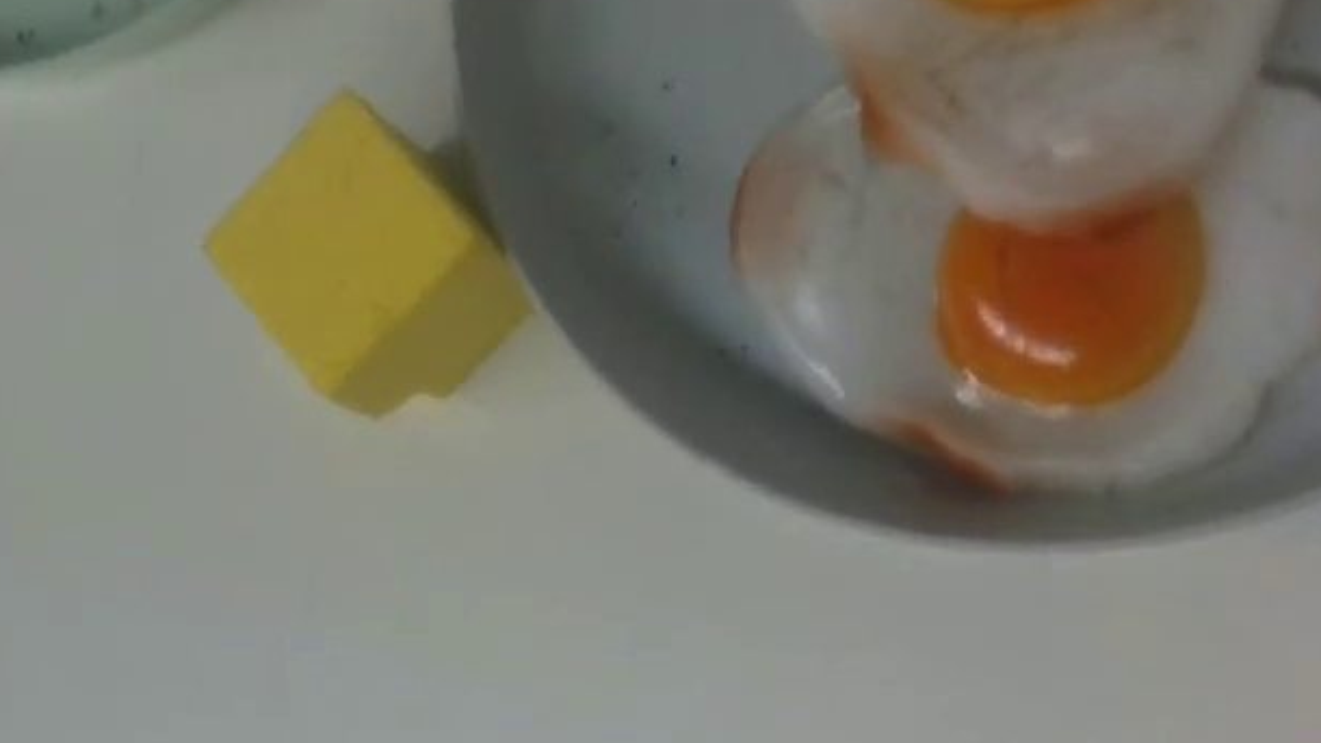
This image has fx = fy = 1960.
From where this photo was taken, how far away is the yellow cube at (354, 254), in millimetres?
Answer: around 311 millimetres
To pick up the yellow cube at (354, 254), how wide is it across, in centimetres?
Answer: around 4.8 centimetres
